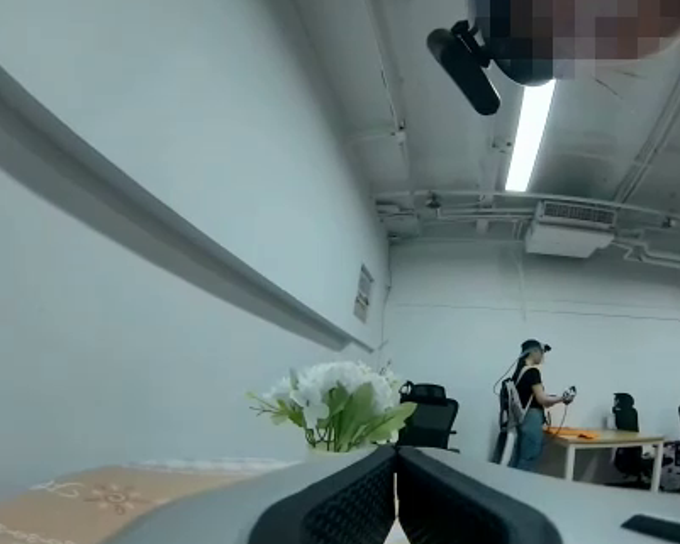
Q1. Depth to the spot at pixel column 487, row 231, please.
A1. 305.2 cm.

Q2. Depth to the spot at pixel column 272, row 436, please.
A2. 146.0 cm.

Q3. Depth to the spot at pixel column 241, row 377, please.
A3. 132.7 cm.

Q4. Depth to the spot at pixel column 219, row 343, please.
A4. 123.0 cm.

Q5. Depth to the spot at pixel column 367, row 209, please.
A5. 272.6 cm.

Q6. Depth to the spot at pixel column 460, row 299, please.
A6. 285.6 cm.

